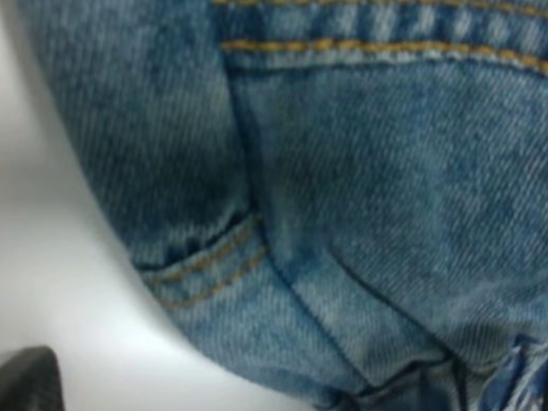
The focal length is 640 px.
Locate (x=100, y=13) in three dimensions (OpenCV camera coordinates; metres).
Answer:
(-0.020, -0.022, 0.076)

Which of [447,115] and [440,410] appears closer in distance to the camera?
[447,115]

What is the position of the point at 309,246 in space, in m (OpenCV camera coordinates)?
(0.006, 0.007, 0.109)

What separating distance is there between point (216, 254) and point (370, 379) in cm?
4.9

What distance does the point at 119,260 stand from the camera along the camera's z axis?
0.361 feet

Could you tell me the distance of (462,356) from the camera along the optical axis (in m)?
0.130

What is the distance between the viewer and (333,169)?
0.099 meters

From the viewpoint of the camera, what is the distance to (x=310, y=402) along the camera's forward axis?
0.130m

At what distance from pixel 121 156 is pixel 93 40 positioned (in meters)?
0.015

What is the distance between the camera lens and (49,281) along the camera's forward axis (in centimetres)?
10.9

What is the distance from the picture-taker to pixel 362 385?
127mm

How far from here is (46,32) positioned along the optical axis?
77mm

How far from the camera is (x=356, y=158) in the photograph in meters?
0.099

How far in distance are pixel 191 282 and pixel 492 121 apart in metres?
0.052

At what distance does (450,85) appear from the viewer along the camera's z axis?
0.096 meters

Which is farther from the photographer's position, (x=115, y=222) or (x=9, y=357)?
(x=9, y=357)

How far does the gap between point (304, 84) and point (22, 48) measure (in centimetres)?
3.8

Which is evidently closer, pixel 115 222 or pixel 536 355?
pixel 115 222

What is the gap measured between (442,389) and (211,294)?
0.202 ft

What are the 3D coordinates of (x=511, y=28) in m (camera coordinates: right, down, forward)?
(0.034, -0.025, 0.092)

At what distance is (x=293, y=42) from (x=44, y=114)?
37 millimetres
